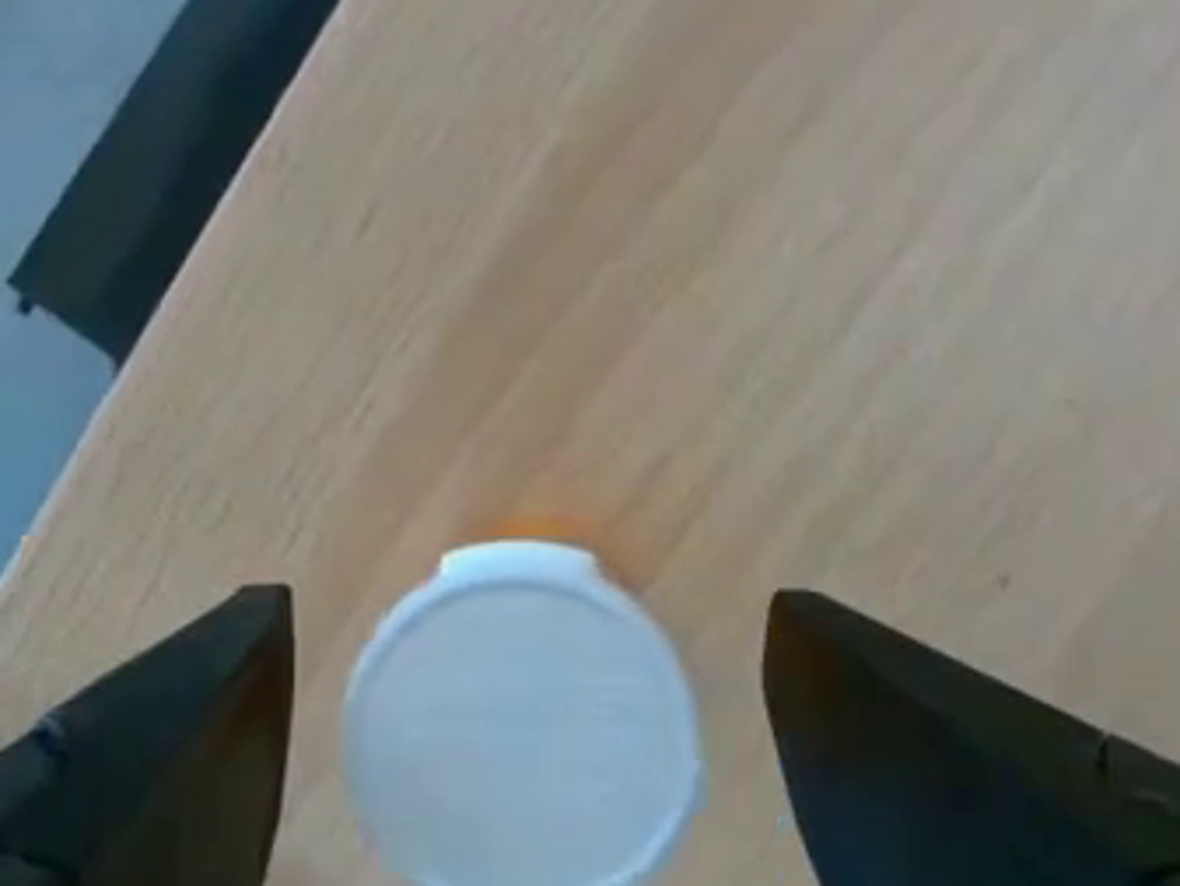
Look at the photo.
How wide is the white cap at (x=523, y=726), so I know how far to open the claw? Roughly is fine.

3 cm

